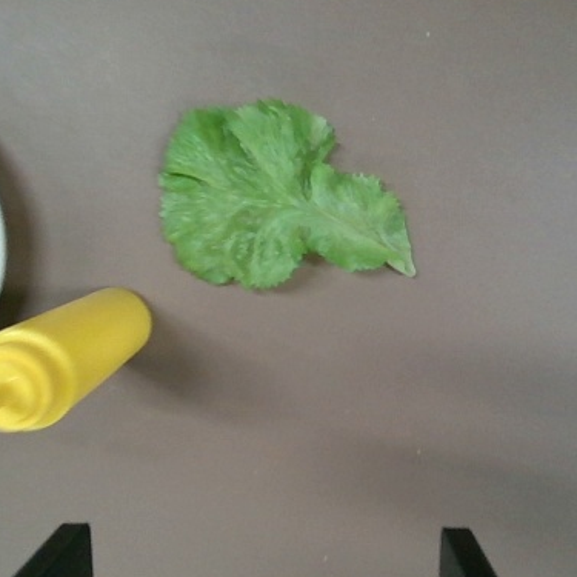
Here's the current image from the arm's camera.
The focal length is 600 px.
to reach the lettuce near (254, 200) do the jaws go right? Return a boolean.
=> false
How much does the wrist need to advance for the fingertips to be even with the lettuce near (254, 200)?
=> approximately 22.3 centimetres
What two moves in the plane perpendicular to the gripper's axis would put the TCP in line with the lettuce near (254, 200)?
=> left by 2.2 centimetres / up by 11.2 centimetres
